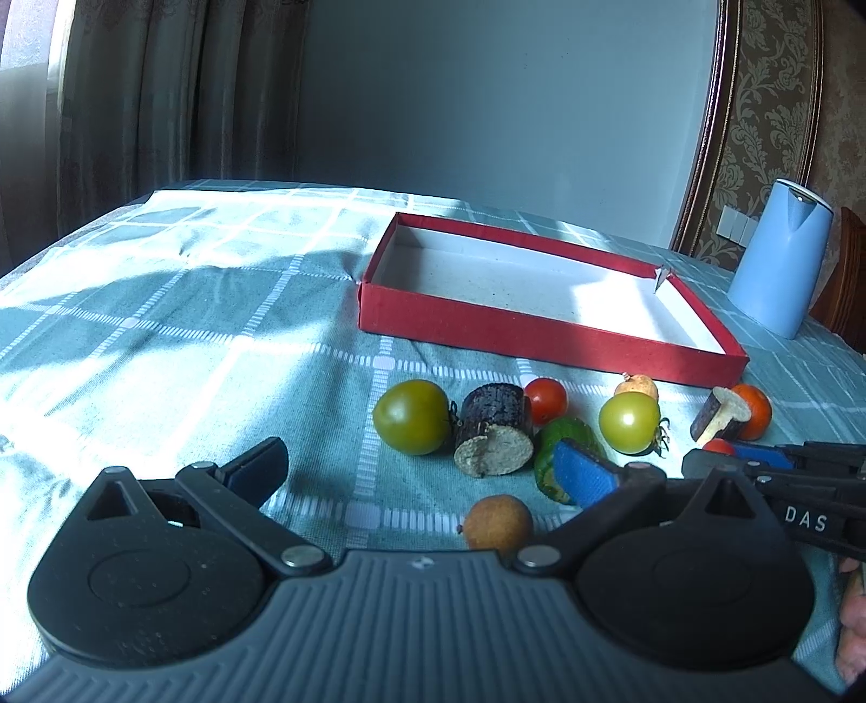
Q1. Could you tell me whether the green tomato would fit into a gap 0.02 m wide?
A1. No

Q2. If you measured from the camera, would the green tomato or the small brown fruit be closer?
A2. The small brown fruit

